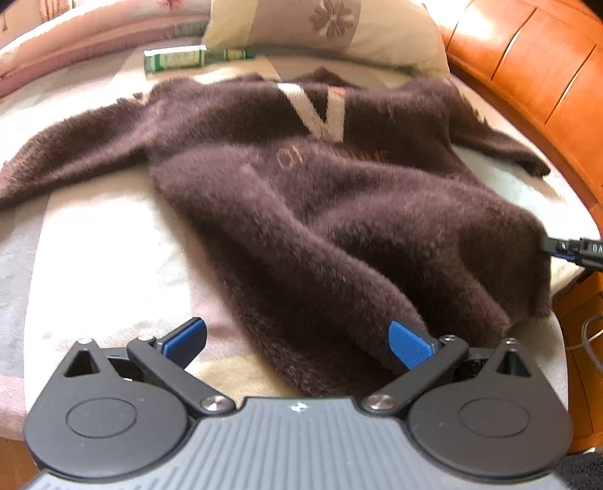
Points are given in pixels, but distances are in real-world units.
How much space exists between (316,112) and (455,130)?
25.4cm

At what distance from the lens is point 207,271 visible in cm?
21.1

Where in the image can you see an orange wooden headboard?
(527, 67)

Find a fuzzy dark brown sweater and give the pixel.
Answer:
[339, 210]

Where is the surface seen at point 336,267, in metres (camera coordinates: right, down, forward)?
(0.023, 0.009, 0.154)

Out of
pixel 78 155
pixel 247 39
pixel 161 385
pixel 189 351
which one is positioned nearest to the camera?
pixel 161 385

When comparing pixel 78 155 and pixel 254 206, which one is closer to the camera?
pixel 254 206

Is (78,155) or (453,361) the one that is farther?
(78,155)

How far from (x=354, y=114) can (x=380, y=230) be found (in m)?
0.183

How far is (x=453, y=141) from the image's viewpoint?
14.99 inches

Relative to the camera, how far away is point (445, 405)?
5.3cm

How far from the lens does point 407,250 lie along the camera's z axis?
0.173m

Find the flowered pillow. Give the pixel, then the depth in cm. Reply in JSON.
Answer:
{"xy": [320, 26], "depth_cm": 48.1}

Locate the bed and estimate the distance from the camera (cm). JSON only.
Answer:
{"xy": [94, 245], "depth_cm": 20.7}

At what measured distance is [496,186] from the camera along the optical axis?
0.337 m

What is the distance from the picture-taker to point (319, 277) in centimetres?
15.6

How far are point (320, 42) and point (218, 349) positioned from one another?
63.8 cm

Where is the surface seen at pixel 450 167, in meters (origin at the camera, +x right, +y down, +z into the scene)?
(0.196, -0.104, 0.307)

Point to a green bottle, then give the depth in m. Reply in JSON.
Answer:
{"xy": [176, 60], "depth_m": 0.427}

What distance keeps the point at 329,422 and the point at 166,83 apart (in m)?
0.437

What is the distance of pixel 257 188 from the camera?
0.199 m

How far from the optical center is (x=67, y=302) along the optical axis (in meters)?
0.174
